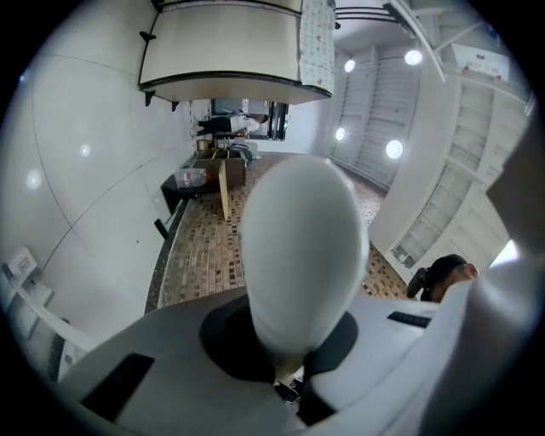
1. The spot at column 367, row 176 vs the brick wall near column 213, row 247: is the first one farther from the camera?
yes
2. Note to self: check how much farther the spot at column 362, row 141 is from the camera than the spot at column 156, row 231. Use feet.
10.9
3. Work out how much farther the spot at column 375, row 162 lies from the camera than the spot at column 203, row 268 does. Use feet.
9.8
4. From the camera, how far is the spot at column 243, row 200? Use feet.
6.6
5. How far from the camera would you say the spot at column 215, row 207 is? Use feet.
5.9
